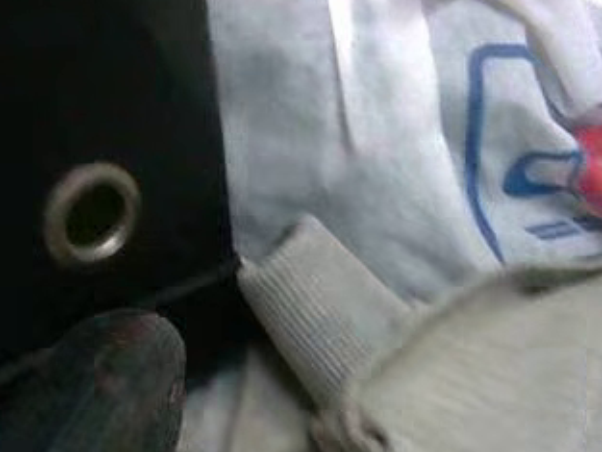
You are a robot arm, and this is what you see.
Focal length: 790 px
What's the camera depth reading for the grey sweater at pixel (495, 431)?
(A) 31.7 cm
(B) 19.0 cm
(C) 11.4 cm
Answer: B
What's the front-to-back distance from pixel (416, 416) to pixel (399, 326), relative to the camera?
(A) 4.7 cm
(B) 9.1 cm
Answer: A
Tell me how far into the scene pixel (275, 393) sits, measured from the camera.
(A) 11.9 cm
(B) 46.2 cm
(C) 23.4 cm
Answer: C
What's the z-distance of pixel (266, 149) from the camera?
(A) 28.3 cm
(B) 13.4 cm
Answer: A
